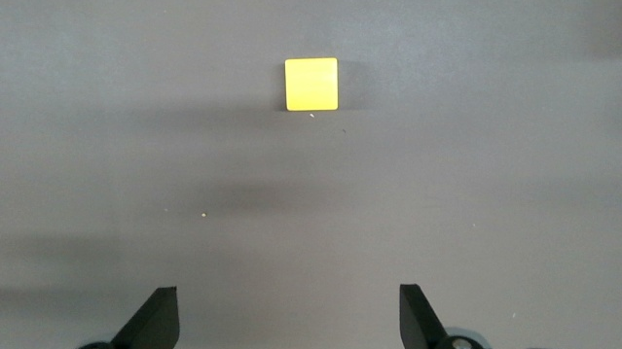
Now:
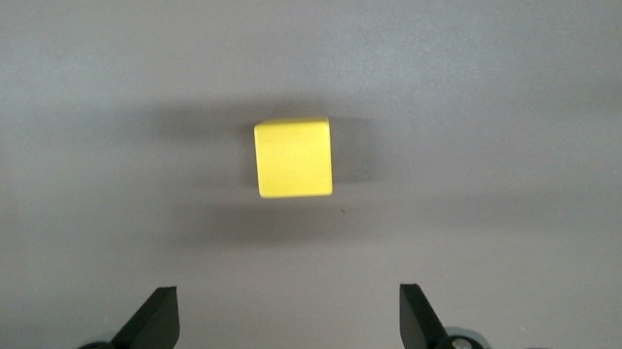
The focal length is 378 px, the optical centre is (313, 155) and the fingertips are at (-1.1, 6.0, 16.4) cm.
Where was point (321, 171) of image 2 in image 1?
[330, 92]
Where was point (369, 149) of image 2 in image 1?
[365, 84]
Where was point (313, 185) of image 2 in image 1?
[324, 103]
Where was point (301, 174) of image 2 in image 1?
[316, 94]
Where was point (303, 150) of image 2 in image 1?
[319, 77]
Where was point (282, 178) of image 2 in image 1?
[303, 97]
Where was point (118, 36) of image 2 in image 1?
out of view
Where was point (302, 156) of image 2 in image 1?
[317, 82]
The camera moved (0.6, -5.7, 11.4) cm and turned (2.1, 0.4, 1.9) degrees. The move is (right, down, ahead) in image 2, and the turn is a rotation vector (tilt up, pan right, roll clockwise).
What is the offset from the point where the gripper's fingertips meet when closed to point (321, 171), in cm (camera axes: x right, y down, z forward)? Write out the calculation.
In image 1: (330, 92)
Lens distortion: small
Corrected for the turn = (330, 92) rotated by (-2.1, -0.4, -1.9) degrees = (325, 106)
Disparity in y = 106 - 171 = -65 px
Pixels from centre = 106 - 155 = -49 px
Depth = (focal length * move down - pixels from centre * move ahead) / disparity = (378 * (-5.7) - (-49) * 11.4) / (-65) = (-2154.6 - (-558.6)) / (-65) = -1596 / (-65) = 24.6 cm
Right of the camera = (x - centre x) * depth / focal length = (321 - 313) * 24.6 / 378 = 0.5 cm
Down from the camera = (y - centre y) * depth / focal length = (171 - 155) * 24.6 / 378 = 1.0 cm
From the fingertips = (right, down, depth) - fingertips = (0.5, 1.0, 24.6) - (-1.1, 6.0, 16.4) = (1.6, -5.0, 8.2) cm
Between the fingers? no
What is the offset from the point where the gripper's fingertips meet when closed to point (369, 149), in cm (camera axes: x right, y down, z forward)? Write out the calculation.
In image 1: (365, 84)
Lens distortion: small
Corrected for the turn = (365, 84) rotated by (-2.1, -0.4, -1.9) degrees = (360, 97)
Disparity in y = 97 - 149 = -52 px
Pixels from centre = 97 - 155 = -58 px
Depth = (focal length * move down - pixels from centre * move ahead) / disparity = (378 * (-5.7) - (-58) * 11.4) / (-52) = (-2154.6 - (-661.2)) / (-52) = -1493.4 / (-52) = 28.7 cm
Right of the camera = (x - centre x) * depth / focal length = (369 - 313) * 28.7 / 378 = 4.3 cm
Down from the camera = (y - centre y) * depth / focal length = (149 - 155) * 28.7 / 378 = -0.5 cm
From the fingertips = (right, down, depth) - fingertips = (4.3, -0.5, 28.7) - (-1.1, 6.0, 16.4) = (5.4, -6.5, 12.3) cm
Between the fingers? no
